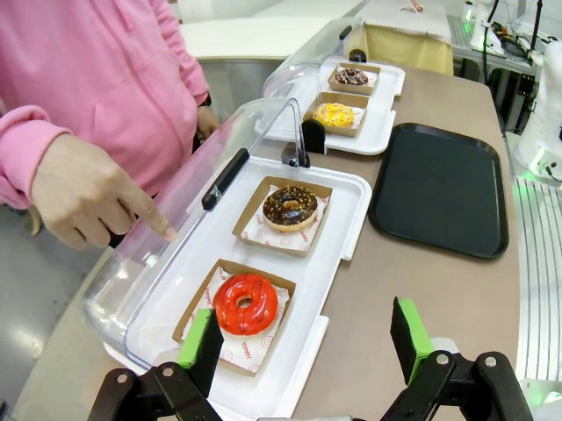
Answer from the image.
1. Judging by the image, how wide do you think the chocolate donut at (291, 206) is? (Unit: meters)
0.091m
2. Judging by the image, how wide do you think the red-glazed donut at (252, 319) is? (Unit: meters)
0.090m
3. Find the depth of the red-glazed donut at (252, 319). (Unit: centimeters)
40.4cm
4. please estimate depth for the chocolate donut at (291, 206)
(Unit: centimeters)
53.6cm
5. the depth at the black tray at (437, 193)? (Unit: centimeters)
56.3cm
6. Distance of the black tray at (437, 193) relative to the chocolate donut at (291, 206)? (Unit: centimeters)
28.5cm
